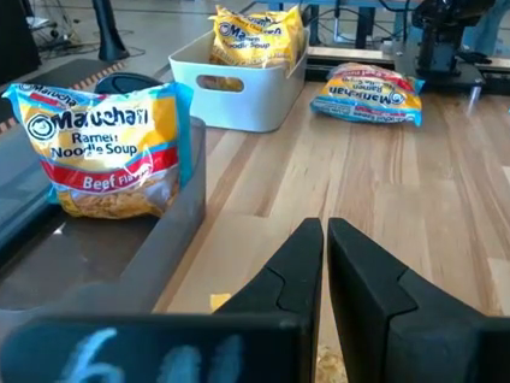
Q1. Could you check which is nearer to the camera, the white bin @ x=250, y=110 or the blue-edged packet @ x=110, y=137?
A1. The blue-edged packet is the nearer one.

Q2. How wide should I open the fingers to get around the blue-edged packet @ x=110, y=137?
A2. 0.114 metres, roughly.

